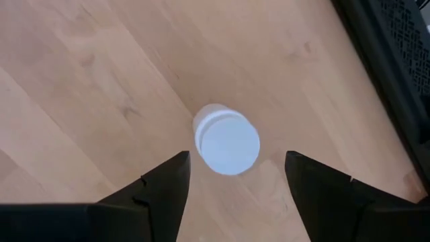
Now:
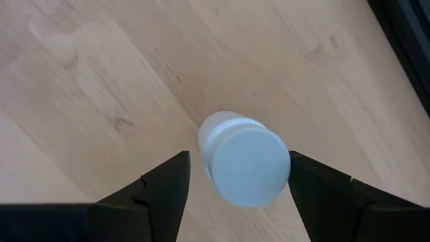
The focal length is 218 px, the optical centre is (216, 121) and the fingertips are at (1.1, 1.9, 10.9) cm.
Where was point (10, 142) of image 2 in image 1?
[39, 126]
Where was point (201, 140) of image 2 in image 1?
[195, 127]
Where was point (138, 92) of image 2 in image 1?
[143, 86]
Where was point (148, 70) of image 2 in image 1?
[152, 68]
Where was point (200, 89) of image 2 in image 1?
[195, 85]
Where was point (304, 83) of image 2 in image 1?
[282, 82]
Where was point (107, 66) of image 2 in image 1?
[117, 64]
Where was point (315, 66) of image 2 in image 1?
[292, 68]
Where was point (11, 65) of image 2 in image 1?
[40, 62]
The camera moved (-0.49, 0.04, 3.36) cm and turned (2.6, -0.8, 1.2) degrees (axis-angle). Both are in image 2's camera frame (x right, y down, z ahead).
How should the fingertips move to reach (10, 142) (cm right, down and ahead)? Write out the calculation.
In image 1: (39, 126)
Lens distortion: small
Without the rotation = (39, 126) rotated by (-2.6, 0.8, -1.2) degrees = (44, 139)
Parallax in x = 44 - 10 = 34 px
Pixels from centre = 44 - 216 = -172 px
Depth = (focal length × move right - pixels from centre × move ahead) / parallax = (218 × (-0.49) - (-172) × 3.36) / 34 = (-106.82 - (-577.92)) / 34 = 471.1 / 34 = 13.9 cm
Right of the camera ≈ -13.3 cm
Down from the camera ≈ 1.4 cm
From the fingertips = (right, down, depth) - fingertips = (-13.3, 1.4, 13.9) - (1.1, 1.9, 10.9) = (-14.4, -0.5, 3.0) cm
Between the fingers? no
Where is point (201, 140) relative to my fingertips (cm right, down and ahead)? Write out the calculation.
In image 1: (195, 127)
Lens distortion: small
Without the rotation = (195, 127) rotated by (-2.6, 0.8, -1.2) degrees = (198, 137)
Parallax in x = 198 - 201 = -3 px, too small to triangulate
Depth ≈ 14.5 cm
Right of the camera = (x - centre x) × depth / focal length = (201 - 216) × 14.5 / 218 = -1.0 cm
Down from the camera = (y - centre y) × depth / focal length = (140 - 121) × 14.5 / 218 = 1.3 cm
From the fingertips = (right, down, depth) - fingertips = (-1.0, 1.3, 14.5) - (1.1, 1.9, 10.9) = (-2.1, -0.6, 3.6) cm
Between the fingers? no
